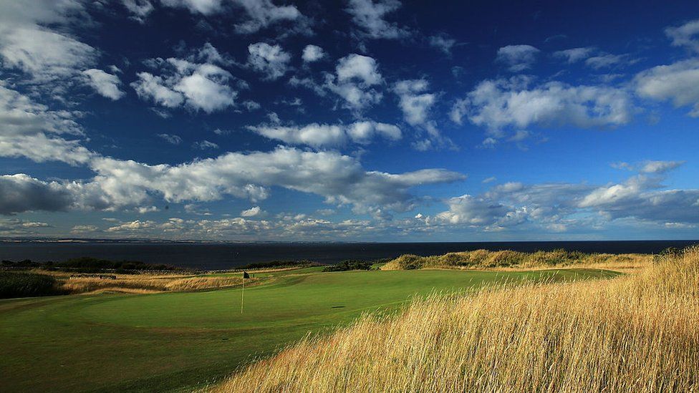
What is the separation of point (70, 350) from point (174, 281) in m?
22.8

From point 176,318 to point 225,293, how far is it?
766cm

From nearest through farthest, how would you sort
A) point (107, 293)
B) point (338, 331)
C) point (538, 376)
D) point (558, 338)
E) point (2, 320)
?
point (538, 376) < point (558, 338) < point (338, 331) < point (2, 320) < point (107, 293)

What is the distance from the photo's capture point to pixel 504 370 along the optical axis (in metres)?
5.07

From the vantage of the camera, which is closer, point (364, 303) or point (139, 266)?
point (364, 303)

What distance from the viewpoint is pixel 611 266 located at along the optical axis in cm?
2561

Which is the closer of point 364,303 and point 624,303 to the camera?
point 624,303

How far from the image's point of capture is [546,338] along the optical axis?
19.9 feet

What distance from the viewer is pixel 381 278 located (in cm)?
2164

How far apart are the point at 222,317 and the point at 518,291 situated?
27.3 ft

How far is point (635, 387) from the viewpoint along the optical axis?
4469 millimetres

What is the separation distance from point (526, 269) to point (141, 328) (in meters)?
25.4

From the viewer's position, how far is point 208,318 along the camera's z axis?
11328mm

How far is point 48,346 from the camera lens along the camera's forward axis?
26.0 ft

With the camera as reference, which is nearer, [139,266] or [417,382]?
[417,382]

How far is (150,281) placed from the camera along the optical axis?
30016 mm

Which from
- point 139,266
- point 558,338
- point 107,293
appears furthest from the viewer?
point 139,266

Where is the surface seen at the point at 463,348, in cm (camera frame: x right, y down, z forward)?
(170, 227, 562)

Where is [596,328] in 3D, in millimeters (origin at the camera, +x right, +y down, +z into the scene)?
(3759, 2018, 5758)

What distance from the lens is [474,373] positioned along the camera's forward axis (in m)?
5.00

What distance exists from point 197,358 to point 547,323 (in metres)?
6.37

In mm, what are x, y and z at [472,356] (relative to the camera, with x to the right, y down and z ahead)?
(1867, 2428, 5746)

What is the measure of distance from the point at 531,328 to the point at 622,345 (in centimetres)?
145
